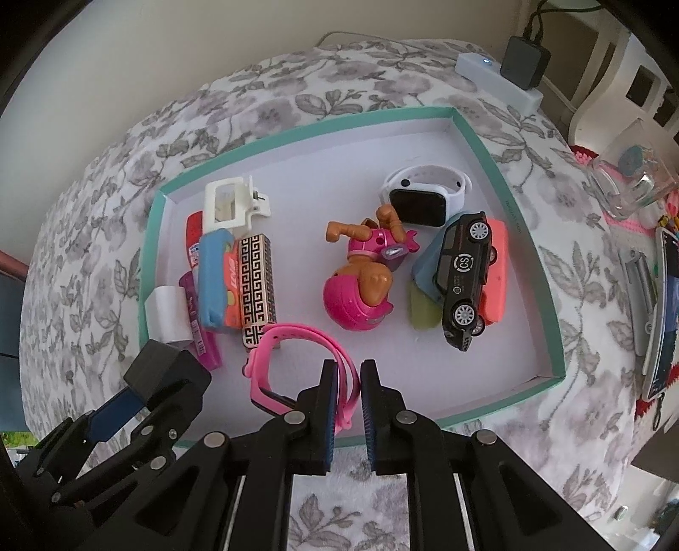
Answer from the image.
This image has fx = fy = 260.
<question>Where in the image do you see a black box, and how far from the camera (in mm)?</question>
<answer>x=166, y=369, 110 millimeters</answer>
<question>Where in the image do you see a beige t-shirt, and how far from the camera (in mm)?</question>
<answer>I can't see the beige t-shirt here.</answer>
